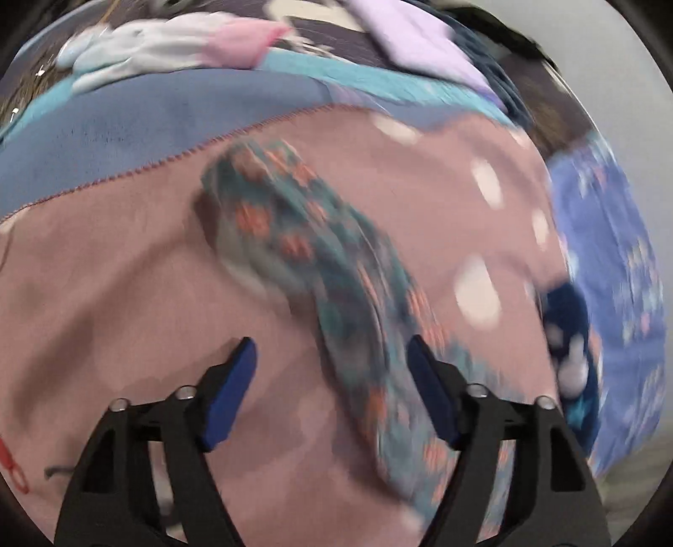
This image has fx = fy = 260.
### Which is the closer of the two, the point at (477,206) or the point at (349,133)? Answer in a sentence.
The point at (349,133) is closer to the camera.

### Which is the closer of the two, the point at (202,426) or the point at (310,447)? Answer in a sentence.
The point at (202,426) is closer to the camera.

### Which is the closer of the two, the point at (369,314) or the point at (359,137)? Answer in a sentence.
The point at (369,314) is closer to the camera.

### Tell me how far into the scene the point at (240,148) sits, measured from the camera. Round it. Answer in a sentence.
The depth is 12 centimeters.

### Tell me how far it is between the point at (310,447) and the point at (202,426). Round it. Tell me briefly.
Somewhere around 8 centimeters.

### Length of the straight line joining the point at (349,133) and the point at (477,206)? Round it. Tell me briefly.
Straight line: 19 centimeters.

